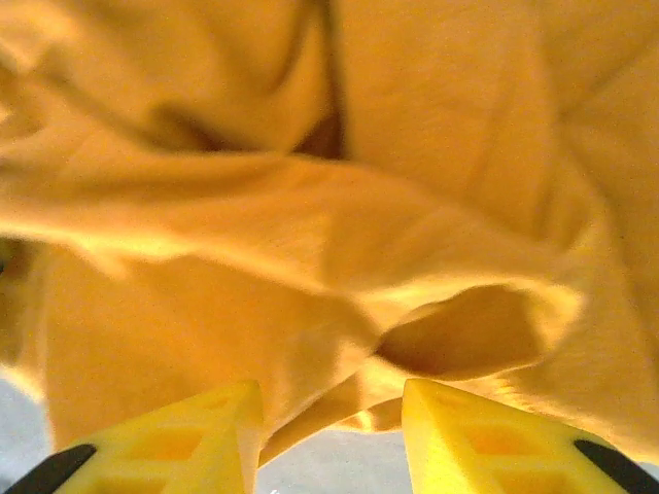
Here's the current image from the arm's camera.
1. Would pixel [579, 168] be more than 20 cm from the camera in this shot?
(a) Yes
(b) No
b
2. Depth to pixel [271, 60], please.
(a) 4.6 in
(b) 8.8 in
a
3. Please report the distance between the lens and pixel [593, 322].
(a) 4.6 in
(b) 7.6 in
a
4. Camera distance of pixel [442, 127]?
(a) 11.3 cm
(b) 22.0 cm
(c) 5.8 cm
a
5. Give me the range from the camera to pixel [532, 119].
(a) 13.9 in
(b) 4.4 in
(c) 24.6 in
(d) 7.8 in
b
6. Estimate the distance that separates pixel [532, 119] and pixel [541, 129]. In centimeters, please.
0.3 cm.
